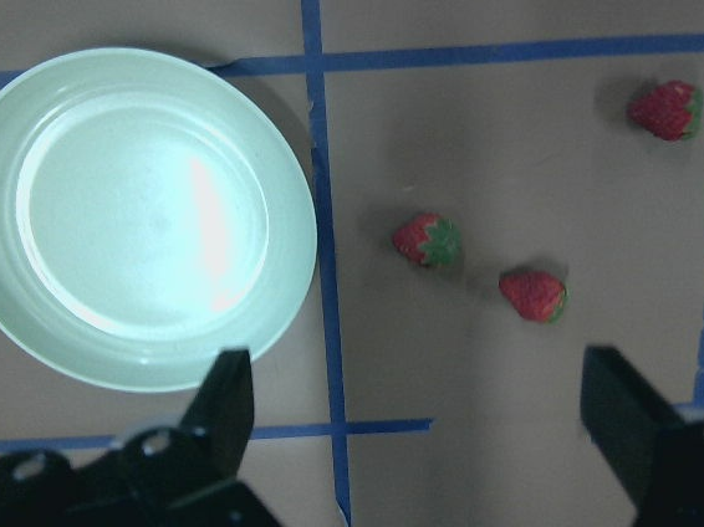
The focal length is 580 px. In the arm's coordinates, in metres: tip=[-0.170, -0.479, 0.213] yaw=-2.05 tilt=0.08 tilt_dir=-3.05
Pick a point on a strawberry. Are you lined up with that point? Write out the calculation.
Strawberry: at (429, 240)
Where the gripper would land: (387, 205)
Offset right in the image ≈ 0.021 m
Offset up in the image ≈ -0.013 m
Image right, in the arm's axes = (cos(yaw), sin(yaw)) = (cos(-2.05), sin(-2.05)) = (-0.461, -0.887)
Image up, in the arm's axes = (-sin(yaw), cos(yaw)) = (0.887, -0.461)
Move = offset right · image right + offset up · image up = 0.021 · (-0.461, -0.887) + (-0.013) · (0.887, -0.461) = (-0.021, -0.013) m
Goal = tip + move = (-0.170, -0.479) + (-0.021, -0.013) = (-0.191, -0.492) m
Length of the move = √((-0.021)² + (-0.013)²) = 0.025 m
Lined up (within 0.02 m)? 0.025 ≥ 0.02, so no
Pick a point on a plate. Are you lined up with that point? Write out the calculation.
Plate: at (142, 238)
Where the gripper would land: (387, 205)
Offset right in the image ≈ -0.143 m
Offset up in the image ≈ -0.016 m
Image right, in the arm's axes = (cos(yaw), sin(yaw)) = (cos(-2.05), sin(-2.05)) = (-0.461, -0.887)
Image up, in the arm's axes = (-sin(yaw), cos(yaw)) = (0.887, -0.461)
Move = offset right · image right + offset up · image up = -0.143 · (-0.461, -0.887) + (-0.016) · (0.887, -0.461) = (0.052, 0.134) m
Goal = tip + move = (-0.170, -0.479) + (0.052, 0.134) = (-0.118, -0.345) m
Length of the move = √(0.052² + 0.134²) = 0.144 m
Lined up (within 0.02 m)? 0.144 ≥ 0.02, so no
